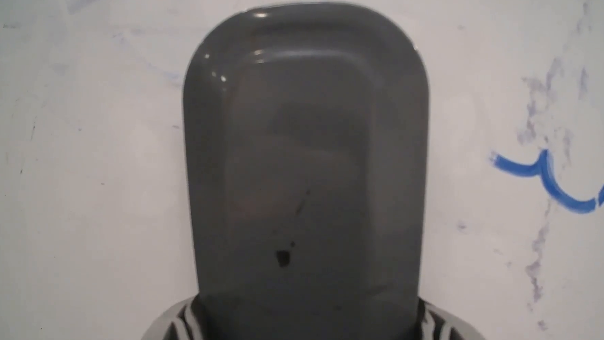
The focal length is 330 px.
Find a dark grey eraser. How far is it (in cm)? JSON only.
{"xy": [305, 180], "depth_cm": 7.7}
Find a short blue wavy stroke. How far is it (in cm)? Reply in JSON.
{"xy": [551, 180], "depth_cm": 8.9}
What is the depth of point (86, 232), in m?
0.120
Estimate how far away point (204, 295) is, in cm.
9.4
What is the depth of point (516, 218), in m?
0.094
